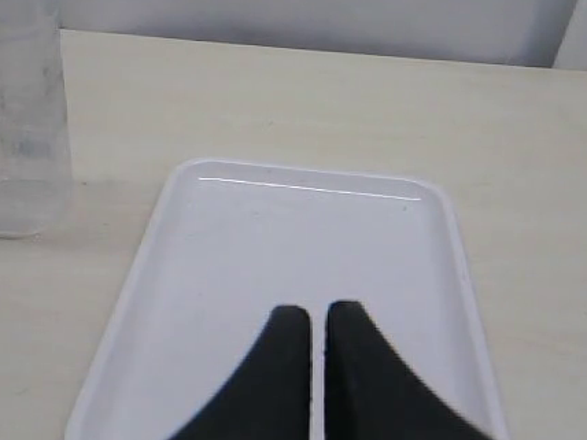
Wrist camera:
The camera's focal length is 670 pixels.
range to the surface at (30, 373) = 34 centimeters
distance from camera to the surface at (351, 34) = 71 centimeters
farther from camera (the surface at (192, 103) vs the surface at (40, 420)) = The surface at (192, 103)
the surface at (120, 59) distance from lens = 64 centimeters
